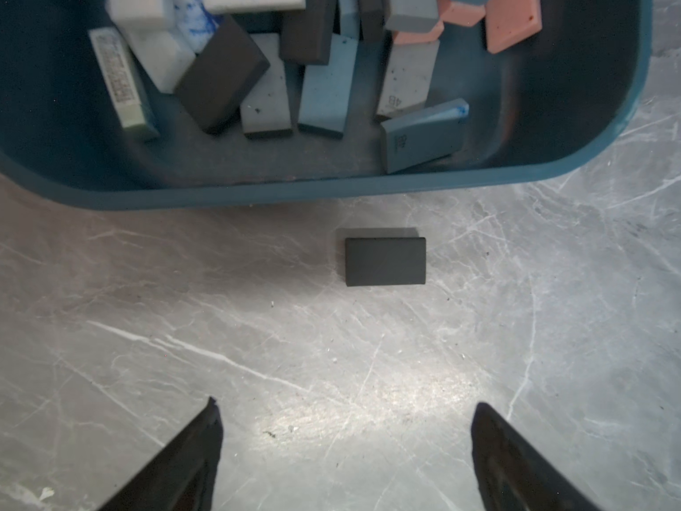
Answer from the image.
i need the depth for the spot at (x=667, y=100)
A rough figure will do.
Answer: Maybe 0.18 meters.
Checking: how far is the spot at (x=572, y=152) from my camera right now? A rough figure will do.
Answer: Maybe 0.11 meters.
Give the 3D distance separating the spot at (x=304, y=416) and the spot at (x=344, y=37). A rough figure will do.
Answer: Somewhere around 0.19 meters.
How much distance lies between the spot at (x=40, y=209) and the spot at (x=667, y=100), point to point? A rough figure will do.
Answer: It's about 0.37 meters.
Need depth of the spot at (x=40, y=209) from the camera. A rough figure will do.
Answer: Somewhere near 0.16 meters.
